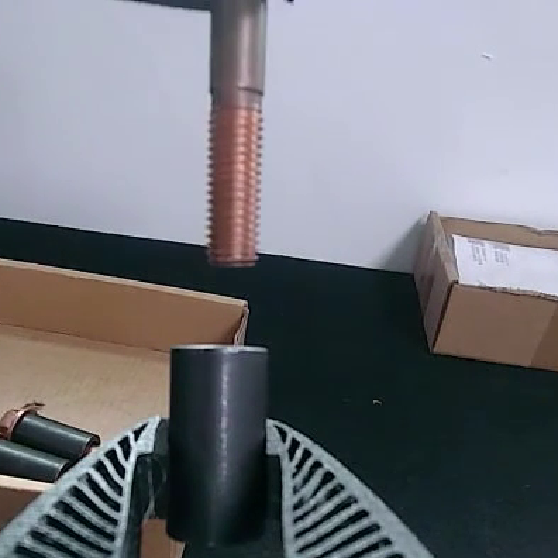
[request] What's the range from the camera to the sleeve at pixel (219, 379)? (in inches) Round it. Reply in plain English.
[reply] Somewhere near 5 inches.
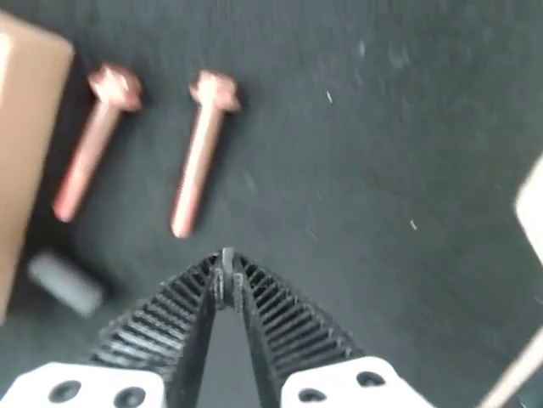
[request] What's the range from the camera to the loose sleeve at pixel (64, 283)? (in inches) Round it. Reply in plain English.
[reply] Somewhere near 7 inches.
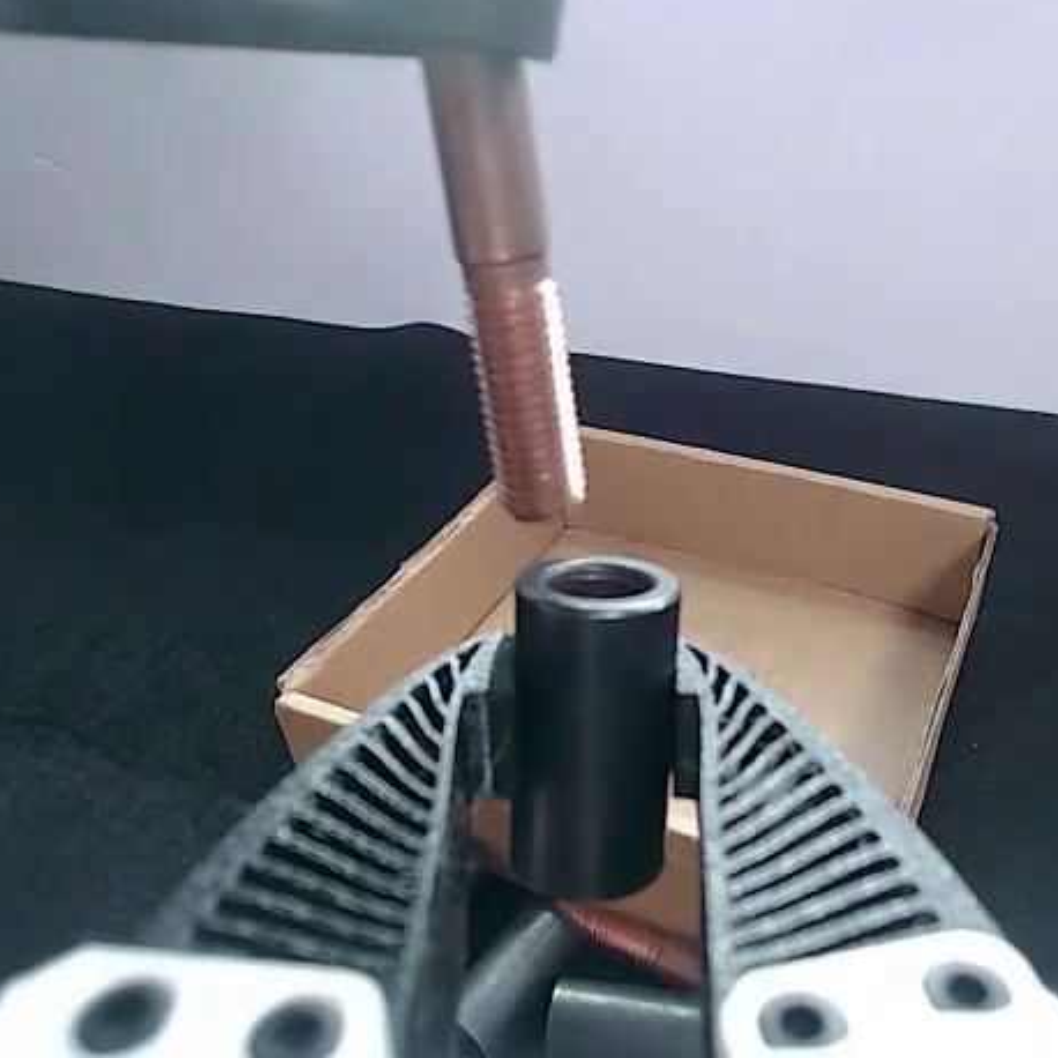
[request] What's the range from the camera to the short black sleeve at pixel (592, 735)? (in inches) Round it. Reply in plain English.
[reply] Somewhere near 5 inches.
